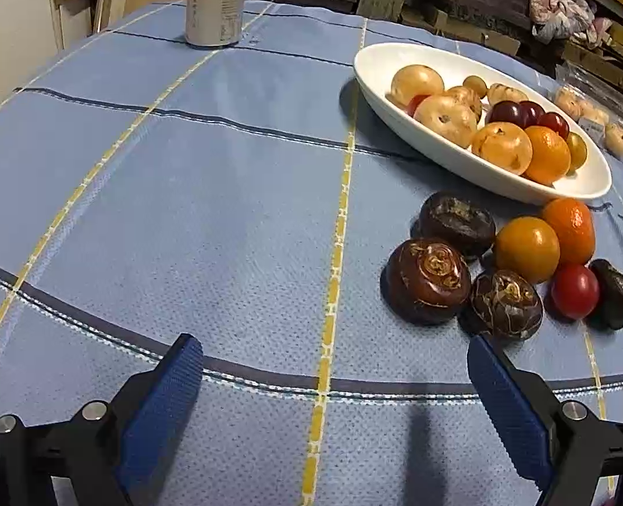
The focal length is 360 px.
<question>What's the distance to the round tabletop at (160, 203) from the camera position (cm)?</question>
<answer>18.5 cm</answer>
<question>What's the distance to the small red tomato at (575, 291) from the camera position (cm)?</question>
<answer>15.8 cm</answer>
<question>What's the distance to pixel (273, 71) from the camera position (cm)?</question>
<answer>31.2 cm</answer>
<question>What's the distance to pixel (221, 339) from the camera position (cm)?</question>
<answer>14.3 cm</answer>
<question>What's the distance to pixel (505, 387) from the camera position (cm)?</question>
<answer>8.2 cm</answer>
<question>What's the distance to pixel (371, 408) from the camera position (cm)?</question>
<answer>13.3 cm</answer>
